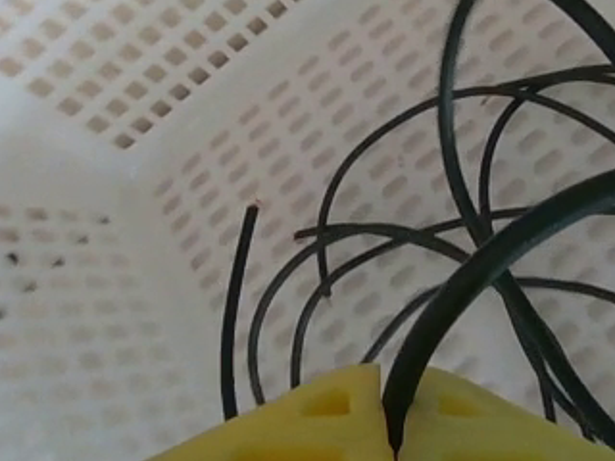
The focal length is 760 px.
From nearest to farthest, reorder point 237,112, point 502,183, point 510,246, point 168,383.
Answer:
point 510,246 → point 502,183 → point 168,383 → point 237,112

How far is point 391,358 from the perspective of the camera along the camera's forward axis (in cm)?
25.8

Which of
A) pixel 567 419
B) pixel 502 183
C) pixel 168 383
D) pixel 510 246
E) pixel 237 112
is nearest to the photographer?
pixel 510 246

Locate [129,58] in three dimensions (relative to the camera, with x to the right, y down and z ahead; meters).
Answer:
(-0.067, -0.066, 0.290)

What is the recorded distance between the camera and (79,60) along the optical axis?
0.281 m

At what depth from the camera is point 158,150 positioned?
0.318 meters

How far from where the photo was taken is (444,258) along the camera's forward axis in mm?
256

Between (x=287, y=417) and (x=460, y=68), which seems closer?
(x=287, y=417)

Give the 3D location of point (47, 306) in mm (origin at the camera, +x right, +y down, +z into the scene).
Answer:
(-85, 24, 262)

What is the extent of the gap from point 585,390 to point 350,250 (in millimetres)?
93

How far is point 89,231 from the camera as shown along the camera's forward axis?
299 mm

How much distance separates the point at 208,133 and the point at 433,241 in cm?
11.0

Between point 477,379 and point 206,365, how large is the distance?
10.0 cm

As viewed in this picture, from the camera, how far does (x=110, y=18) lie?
27.3 cm

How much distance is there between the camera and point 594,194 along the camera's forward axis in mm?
77

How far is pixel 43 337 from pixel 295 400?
188 millimetres

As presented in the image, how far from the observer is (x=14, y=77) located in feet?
0.903

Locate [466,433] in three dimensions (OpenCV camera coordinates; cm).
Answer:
(1.6, 2.0, 7.6)

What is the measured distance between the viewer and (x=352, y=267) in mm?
271

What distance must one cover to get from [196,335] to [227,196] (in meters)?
0.054

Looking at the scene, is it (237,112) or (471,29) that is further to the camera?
(237,112)

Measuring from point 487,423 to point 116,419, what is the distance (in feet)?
0.637

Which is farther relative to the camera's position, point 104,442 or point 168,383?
point 168,383
